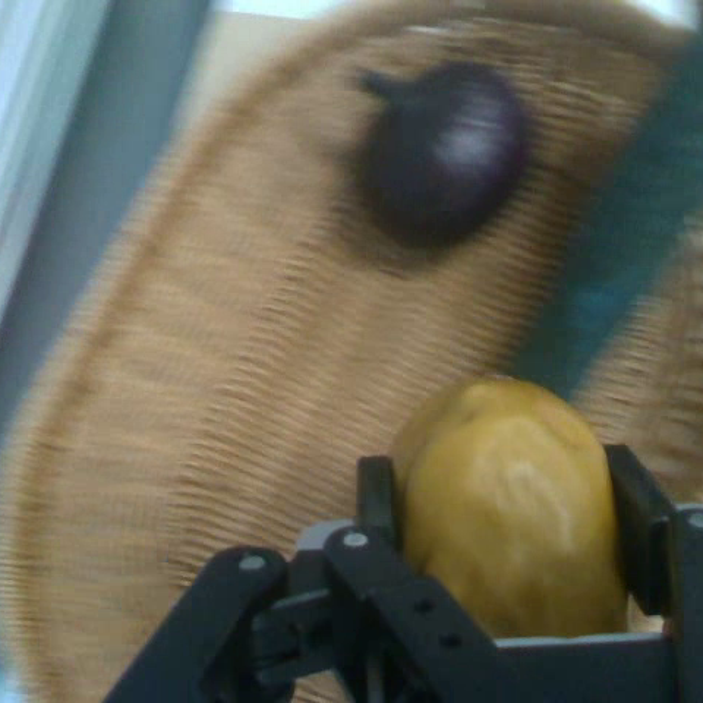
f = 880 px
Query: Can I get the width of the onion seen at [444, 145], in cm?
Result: 6.9
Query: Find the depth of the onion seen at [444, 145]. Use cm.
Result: 35.5
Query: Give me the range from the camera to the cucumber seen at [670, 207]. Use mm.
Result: 302
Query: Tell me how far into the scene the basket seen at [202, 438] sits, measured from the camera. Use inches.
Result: 16.4
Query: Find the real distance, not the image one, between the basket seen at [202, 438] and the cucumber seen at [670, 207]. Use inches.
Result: 9.0
